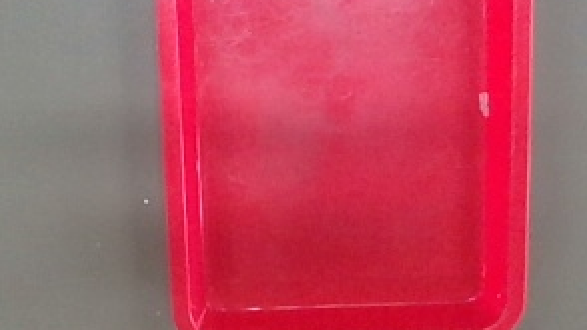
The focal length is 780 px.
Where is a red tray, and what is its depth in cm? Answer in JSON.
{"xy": [344, 119], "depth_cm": 58.6}
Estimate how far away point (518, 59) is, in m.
0.557
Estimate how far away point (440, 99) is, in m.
0.584
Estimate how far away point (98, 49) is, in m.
0.578
